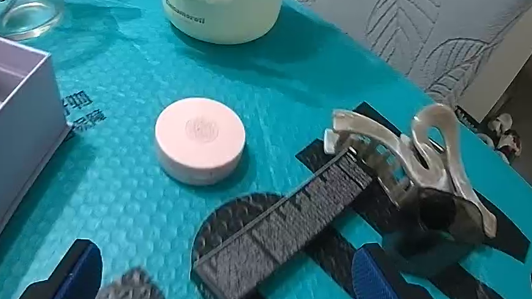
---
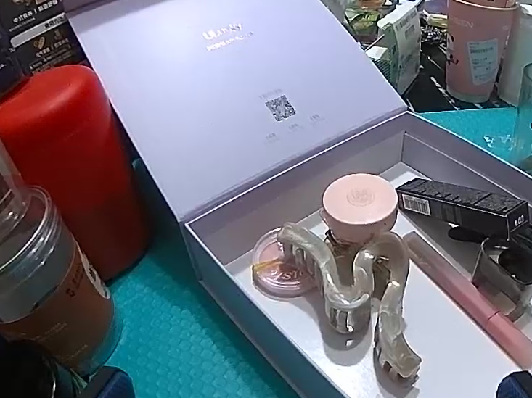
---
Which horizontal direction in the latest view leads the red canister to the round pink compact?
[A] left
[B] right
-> B
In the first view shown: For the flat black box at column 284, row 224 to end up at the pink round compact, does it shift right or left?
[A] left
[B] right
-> A
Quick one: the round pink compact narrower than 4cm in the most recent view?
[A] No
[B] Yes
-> A
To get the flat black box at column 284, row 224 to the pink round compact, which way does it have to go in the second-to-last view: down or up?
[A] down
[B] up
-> B
